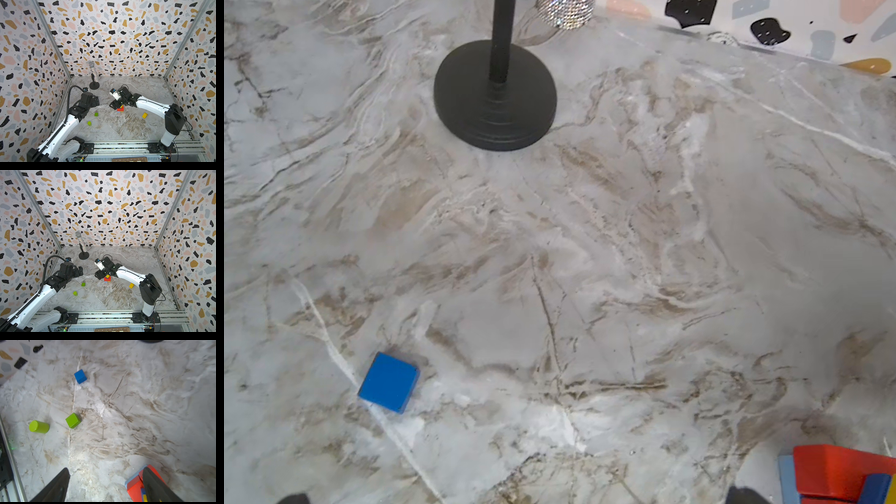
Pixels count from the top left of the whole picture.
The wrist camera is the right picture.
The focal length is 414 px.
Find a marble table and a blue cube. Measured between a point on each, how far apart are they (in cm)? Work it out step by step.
Marble table: at (641, 279), depth ~ 34.4 cm
Blue cube: at (389, 382), depth ~ 27.4 cm
Gap across the image ~ 19.8 cm
Depth gap = 34.4 - 27.4 = 7.0 cm
Distance = sqrt(gap across the image**2 + depth gap**2) = sqrt(19.8**2 + 7.0**2) = 21.0 cm
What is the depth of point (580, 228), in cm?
35.4
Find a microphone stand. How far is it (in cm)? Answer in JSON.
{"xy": [495, 96], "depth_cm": 37.2}
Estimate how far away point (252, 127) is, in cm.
34.6
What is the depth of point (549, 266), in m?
0.337
